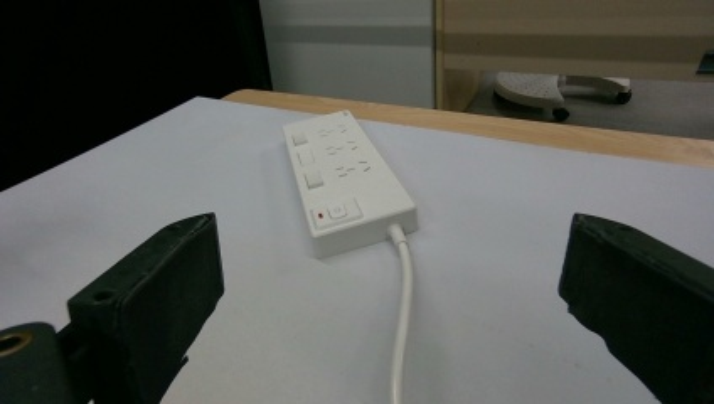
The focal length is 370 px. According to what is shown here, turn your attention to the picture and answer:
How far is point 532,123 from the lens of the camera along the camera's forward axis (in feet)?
1.506

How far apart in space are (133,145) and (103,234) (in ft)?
0.697

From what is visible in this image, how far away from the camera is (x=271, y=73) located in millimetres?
1877

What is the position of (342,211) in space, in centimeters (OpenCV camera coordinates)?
(-1.1, 0.8, 29.2)

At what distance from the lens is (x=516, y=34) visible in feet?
4.205

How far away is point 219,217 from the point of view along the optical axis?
13.86 inches

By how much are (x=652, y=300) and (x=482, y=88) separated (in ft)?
7.069

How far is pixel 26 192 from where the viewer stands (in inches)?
17.51

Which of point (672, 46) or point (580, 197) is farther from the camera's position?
point (672, 46)

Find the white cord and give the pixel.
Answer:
(403, 310)

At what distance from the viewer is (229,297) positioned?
10.64 inches

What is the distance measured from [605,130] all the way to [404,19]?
3.860ft

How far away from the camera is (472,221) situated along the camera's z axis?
30.0 centimetres

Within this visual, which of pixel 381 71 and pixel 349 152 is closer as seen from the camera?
pixel 349 152

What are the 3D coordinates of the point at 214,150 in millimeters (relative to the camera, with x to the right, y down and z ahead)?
(-181, -65, 468)

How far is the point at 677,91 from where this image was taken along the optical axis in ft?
5.674

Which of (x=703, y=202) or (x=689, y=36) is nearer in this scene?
(x=703, y=202)

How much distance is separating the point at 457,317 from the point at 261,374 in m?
0.125
